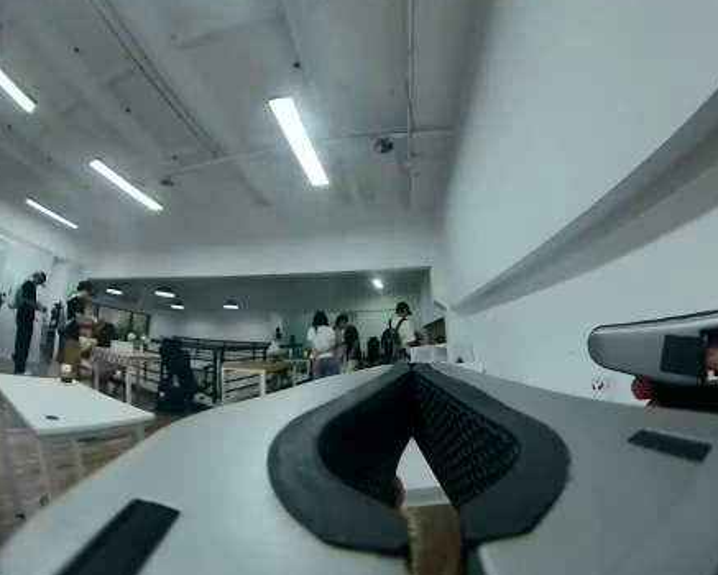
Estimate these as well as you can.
**Question:** What's the 3D distance point (x=477, y=27) to point (x=403, y=178)? I need it in m. Digits only.
**Answer:** 2.19

**Question:** I'm trying to tell which is farther from the camera, point (x=414, y=232) or point (x=202, y=117).
**Answer:** point (x=414, y=232)

**Question:** What is the distance between the camera and point (x=441, y=55)? I need it in m. Digits only.
**Answer:** 1.32

